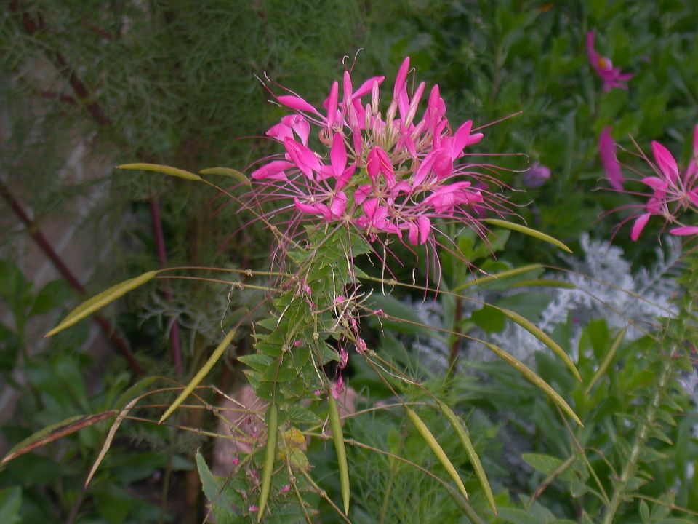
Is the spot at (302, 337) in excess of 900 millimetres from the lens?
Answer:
no
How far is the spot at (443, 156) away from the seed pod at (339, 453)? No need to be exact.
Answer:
162 millimetres
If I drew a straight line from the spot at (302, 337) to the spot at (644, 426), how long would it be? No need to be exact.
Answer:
275 millimetres
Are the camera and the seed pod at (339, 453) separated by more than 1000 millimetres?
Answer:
no
